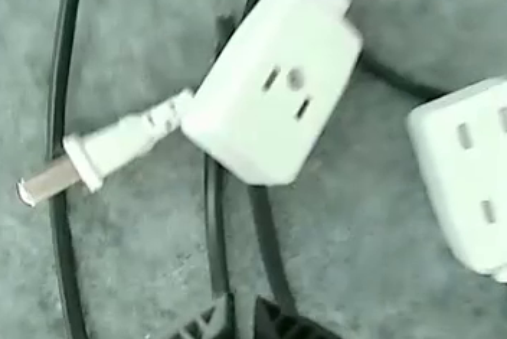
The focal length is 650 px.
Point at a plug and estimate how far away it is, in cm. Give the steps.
Pixel: (267, 98)
Edges: (227, 45), (335, 106)
Span in pixels = √((335 − 227)² + (106 − 45)²) = 124 px
Physical span ≈ 3.3 cm
Distance from the camera = focal length × physical span ÷ span in pixels = 650 × 3.3 ÷ 124 = 17.3 cm
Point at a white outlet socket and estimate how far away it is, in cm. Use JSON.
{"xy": [484, 163], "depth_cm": 17.8}
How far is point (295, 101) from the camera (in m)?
0.17
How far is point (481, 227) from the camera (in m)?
0.18
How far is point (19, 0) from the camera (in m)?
0.19
